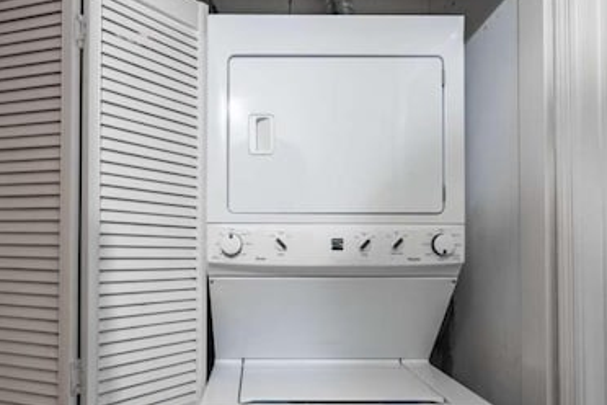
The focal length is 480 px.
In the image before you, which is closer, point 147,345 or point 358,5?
point 147,345

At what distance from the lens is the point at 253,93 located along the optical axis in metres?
1.59

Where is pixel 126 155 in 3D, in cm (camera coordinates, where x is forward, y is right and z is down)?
(133, -50, -13)

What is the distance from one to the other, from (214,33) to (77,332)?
3.34 ft

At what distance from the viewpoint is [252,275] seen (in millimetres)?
1554

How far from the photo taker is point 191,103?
154 centimetres

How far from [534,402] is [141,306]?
1154mm

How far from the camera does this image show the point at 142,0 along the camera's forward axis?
1417 millimetres

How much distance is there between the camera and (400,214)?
159cm

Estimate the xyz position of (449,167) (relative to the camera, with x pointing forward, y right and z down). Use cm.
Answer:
(162, 46, -11)

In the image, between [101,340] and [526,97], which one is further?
[526,97]

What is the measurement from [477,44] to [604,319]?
103 centimetres

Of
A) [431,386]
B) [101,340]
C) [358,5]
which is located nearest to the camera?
[101,340]

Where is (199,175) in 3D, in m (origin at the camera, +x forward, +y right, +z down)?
(1.54, -0.34, -0.08)

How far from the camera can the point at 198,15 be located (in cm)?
159

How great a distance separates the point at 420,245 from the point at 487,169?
38 cm

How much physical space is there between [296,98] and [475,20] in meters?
0.78

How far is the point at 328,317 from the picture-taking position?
1660 mm

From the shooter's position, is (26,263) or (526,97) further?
(526,97)

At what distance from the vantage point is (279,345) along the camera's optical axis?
5.54 ft

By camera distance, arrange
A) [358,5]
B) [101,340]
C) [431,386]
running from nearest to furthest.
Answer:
1. [101,340]
2. [431,386]
3. [358,5]

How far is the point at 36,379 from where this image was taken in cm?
119

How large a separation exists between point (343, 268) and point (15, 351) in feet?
3.26
